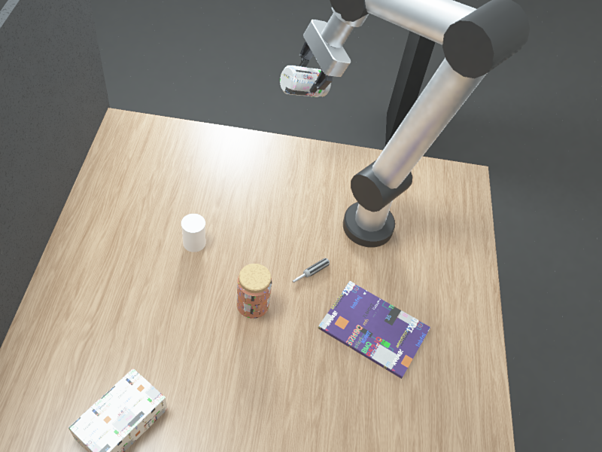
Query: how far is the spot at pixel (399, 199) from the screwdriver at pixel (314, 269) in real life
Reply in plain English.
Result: I get 1.2 feet.
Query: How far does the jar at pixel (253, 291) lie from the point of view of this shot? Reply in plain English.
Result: Maybe 4.6 feet.
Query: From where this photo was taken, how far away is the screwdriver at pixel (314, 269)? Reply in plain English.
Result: 5.2 feet or so.
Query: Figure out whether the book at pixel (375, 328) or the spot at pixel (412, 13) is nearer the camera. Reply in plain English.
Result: It looks like the spot at pixel (412, 13) is nearer.
